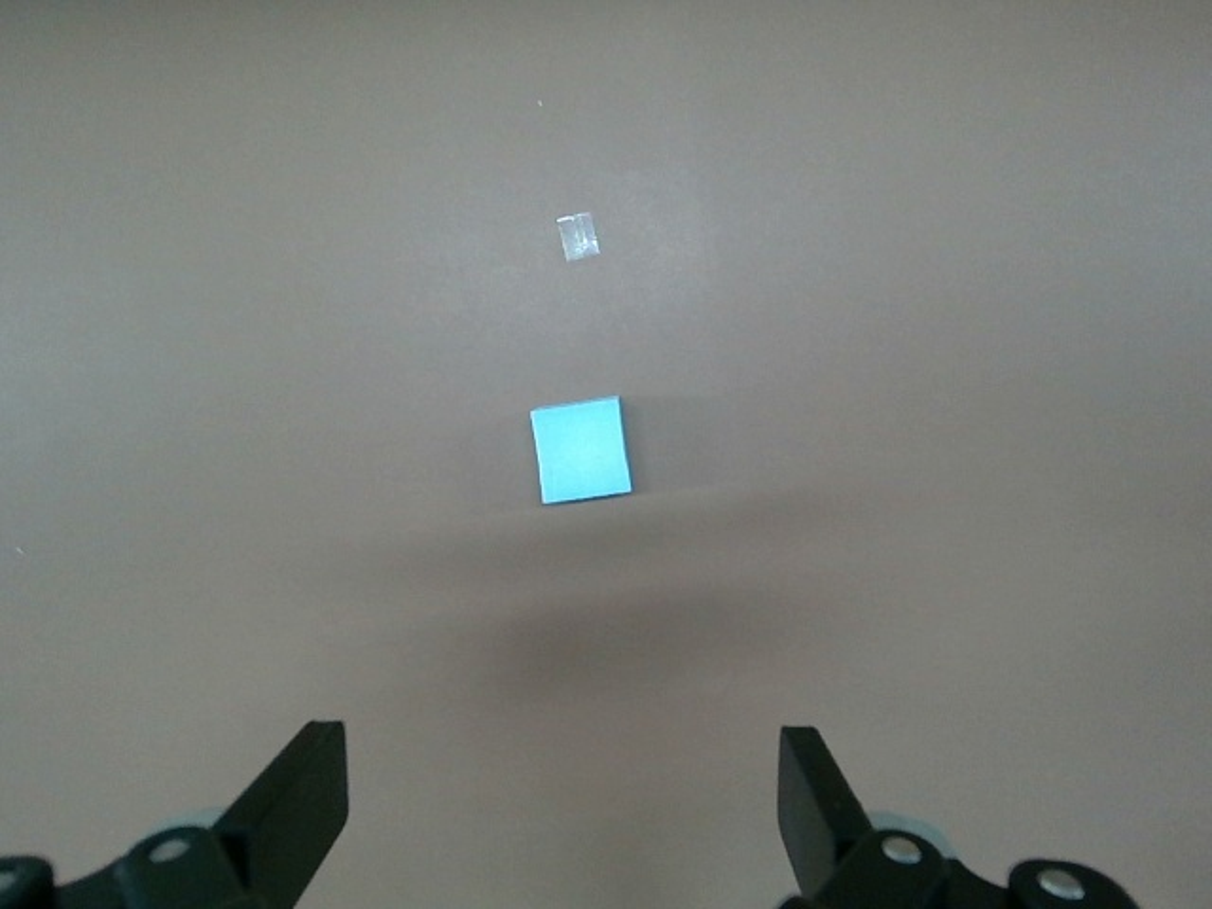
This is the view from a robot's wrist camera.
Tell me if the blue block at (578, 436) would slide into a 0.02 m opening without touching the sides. No
